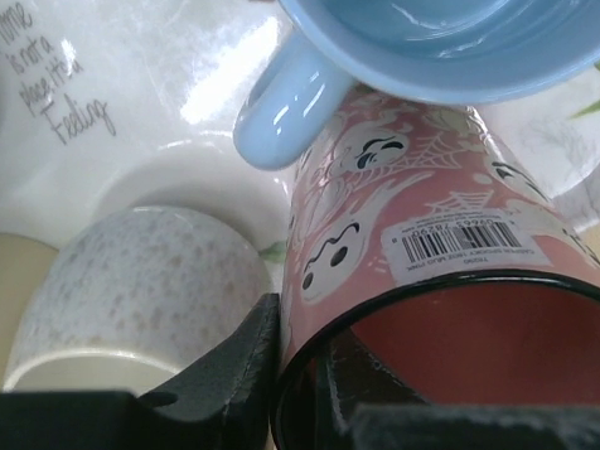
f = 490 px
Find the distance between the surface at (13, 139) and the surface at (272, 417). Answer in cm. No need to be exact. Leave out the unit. 18
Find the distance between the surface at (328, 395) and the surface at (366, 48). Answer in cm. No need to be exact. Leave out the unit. 8
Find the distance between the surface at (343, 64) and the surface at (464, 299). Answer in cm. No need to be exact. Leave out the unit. 10
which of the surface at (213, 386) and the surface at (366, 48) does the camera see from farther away surface at (366, 48)
